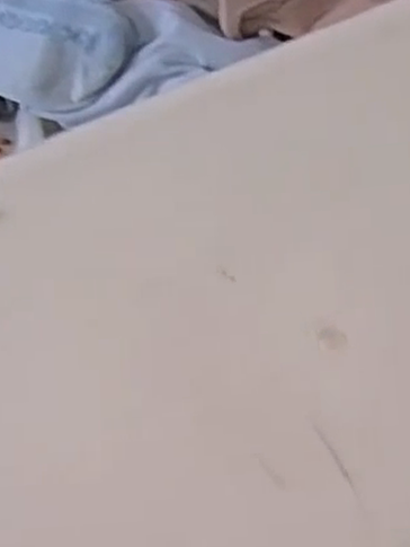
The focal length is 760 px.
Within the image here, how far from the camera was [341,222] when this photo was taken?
0.269 m

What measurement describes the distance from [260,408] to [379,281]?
61 millimetres

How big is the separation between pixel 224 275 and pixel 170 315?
0.023 m

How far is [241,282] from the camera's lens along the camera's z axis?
259 mm

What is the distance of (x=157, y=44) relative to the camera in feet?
1.511

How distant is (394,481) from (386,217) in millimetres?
95

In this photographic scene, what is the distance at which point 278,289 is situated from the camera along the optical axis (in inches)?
10.14

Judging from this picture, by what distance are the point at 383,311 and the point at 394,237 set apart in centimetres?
3.0

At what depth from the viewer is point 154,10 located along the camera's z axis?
46.5 centimetres

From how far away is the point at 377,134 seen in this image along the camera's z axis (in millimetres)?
281

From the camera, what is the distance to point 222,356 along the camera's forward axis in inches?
9.85

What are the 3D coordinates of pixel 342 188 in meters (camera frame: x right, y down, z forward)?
(0.051, -0.031, 0.275)

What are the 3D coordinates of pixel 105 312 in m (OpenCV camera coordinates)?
(-0.033, 0.014, 0.258)

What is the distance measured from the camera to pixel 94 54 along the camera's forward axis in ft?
1.511

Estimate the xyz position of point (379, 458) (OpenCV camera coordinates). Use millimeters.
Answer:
(55, 59, 232)

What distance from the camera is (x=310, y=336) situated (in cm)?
25.0

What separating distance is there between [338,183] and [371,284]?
0.138ft
